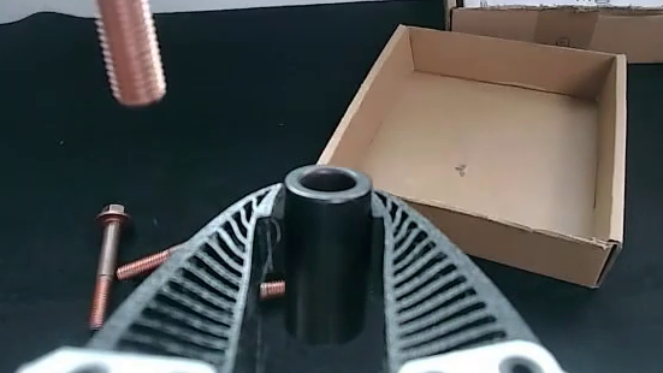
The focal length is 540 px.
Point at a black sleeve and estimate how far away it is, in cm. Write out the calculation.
Location: (329, 270)
Opposite edges: (328, 167), (328, 344)
Apparent size = 344 - 167 = 177 px
Real size ≈ 4.1 cm
Depth = focal length × real size / apparent size = 540 × 4.1 / 177 = 12.5 cm
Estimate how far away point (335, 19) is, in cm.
49.9
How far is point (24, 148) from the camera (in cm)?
40.8
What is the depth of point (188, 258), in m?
0.102
